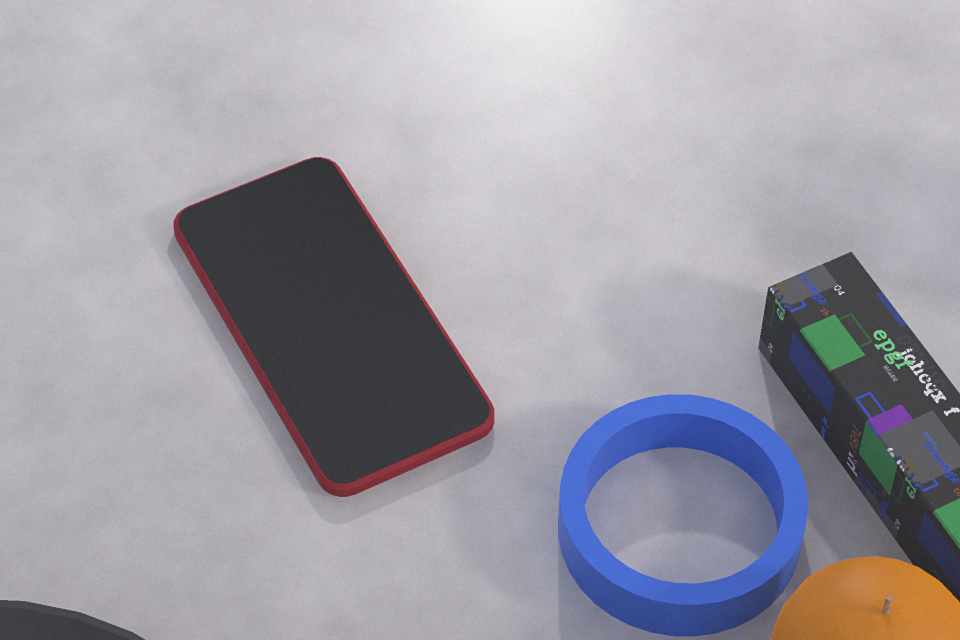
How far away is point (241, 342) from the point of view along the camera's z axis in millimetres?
1031

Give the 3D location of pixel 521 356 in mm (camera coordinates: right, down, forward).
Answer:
(17, 15, 1037)

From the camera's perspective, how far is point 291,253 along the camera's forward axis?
1057 millimetres

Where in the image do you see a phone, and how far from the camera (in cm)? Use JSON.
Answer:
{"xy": [333, 326], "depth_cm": 103.5}

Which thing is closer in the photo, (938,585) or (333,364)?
(938,585)

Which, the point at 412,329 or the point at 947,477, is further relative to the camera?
the point at 412,329

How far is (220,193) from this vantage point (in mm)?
1076

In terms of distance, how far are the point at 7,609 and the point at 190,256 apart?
0.198 metres

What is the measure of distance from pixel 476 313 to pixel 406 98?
120mm

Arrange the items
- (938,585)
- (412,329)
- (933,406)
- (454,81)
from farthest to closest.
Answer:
(454,81) > (412,329) > (933,406) > (938,585)

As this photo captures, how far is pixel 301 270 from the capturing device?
1.052 m

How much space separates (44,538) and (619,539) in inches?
8.71

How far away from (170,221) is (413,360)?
0.424 ft

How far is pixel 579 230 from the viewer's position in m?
1.075

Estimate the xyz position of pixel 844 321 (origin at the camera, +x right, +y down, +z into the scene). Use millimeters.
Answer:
(142, 1, 995)

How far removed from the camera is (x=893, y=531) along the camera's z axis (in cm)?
98.4

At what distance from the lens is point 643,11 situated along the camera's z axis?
1149 millimetres

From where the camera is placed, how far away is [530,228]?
1076 millimetres
